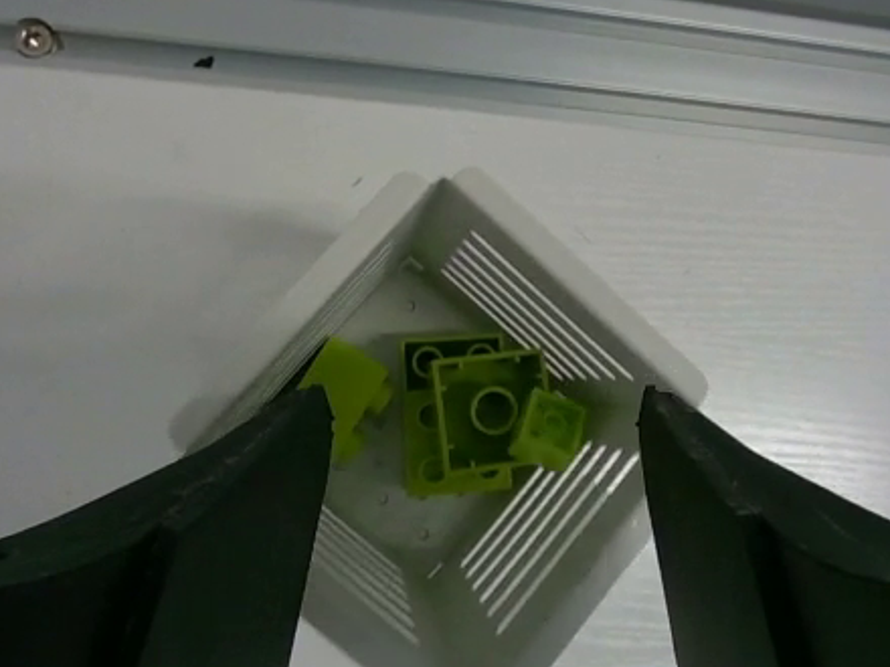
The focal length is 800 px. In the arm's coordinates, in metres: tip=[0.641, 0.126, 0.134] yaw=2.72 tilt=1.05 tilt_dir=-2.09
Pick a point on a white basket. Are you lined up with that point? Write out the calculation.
White basket: pixel (454, 597)
Where the gripper would land, going straight down: (445, 422)
Error right in the picture ≈ 0.002 m
Error up in the picture ≈ -0.045 m
Picture right, in the arm's axes = (cos(yaw), sin(yaw)) = (cos(2.72), sin(2.72)) = (-0.912, 0.409)
Picture up, in the arm's axes = (-sin(yaw), cos(yaw)) = (-0.409, -0.912)
Move = error right × picture right + error up × picture up = 0.002 × (-0.912, 0.409) + (-0.045) × (-0.409, -0.912) = (0.017, 0.042) m
Goal = tip + move = (0.641, 0.126) + (0.017, 0.042) = (0.658, 0.168) m
Distance to move = √(0.017² + 0.042²) = 0.045 m
Lined up (within 0.02 m)? 0.045 ≥ 0.02, so no
